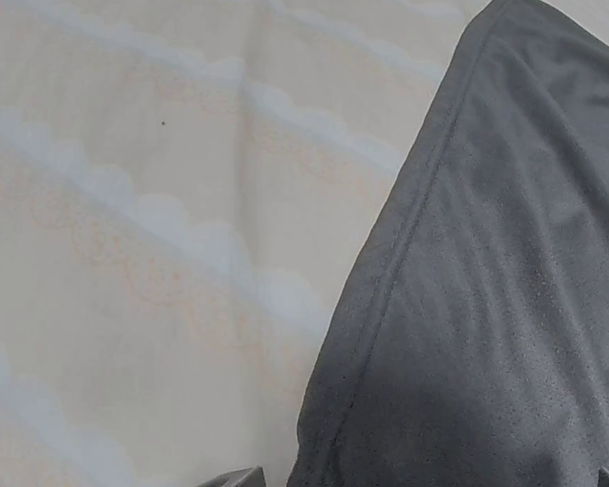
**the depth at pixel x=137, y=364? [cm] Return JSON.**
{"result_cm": 11.3}

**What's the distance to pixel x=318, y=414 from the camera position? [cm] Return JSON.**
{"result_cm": 10.1}

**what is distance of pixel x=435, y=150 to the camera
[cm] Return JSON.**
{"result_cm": 16.1}

